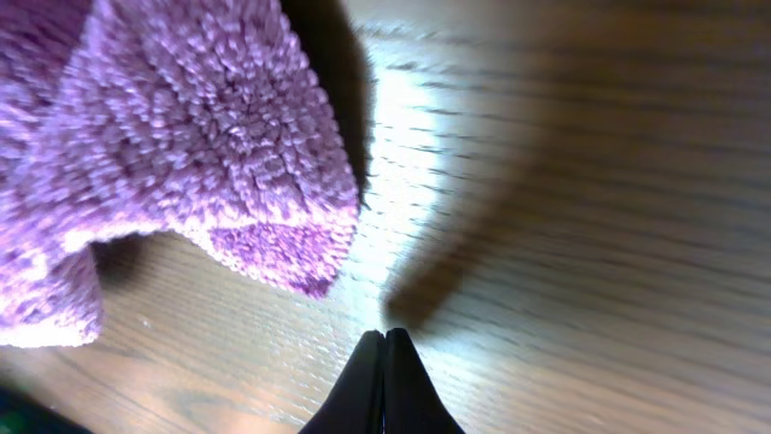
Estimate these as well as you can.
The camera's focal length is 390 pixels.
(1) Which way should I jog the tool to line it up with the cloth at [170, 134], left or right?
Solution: Left.
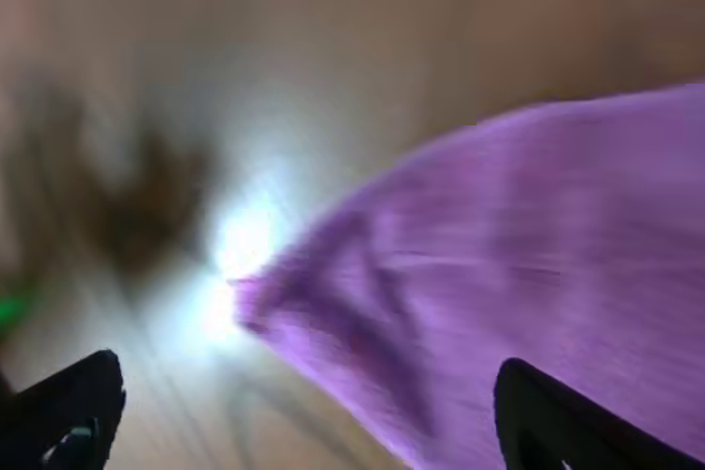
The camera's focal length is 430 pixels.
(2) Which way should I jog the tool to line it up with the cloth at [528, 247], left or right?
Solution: Right.
